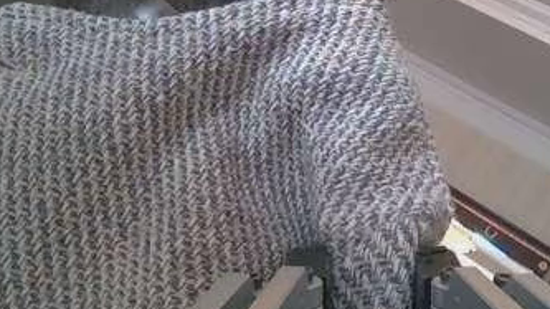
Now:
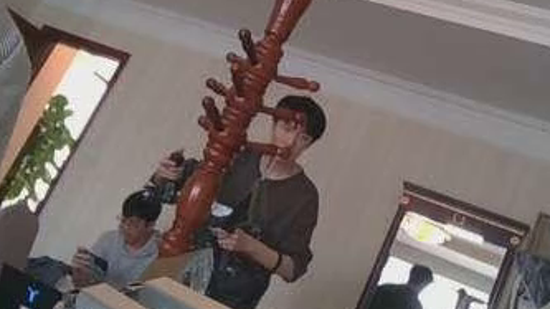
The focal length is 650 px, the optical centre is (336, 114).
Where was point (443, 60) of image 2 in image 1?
[510, 71]
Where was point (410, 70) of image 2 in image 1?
[475, 74]
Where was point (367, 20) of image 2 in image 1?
[443, 16]
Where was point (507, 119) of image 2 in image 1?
out of view
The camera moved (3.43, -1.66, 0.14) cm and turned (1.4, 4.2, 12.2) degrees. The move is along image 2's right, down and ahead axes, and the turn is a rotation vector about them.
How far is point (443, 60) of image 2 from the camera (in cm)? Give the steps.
Match in image 1: (510, 71)
Lens distortion: small
With the camera's turn undone = (510, 71) rotated by (-1.4, -4.2, -12.2) degrees = (449, 57)
Parallax in x = 449 − 443 = 6 px, too small to triangulate
Depth ≈ 357.6 cm
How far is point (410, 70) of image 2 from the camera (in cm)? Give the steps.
Match in image 1: (475, 74)
Lens distortion: small
With the camera's turn undone = (475, 74) rotated by (-1.4, -4.2, -12.2) degrees = (416, 67)
Parallax in x = 416 − 410 = 6 px, too small to triangulate
Depth ≈ 390.0 cm
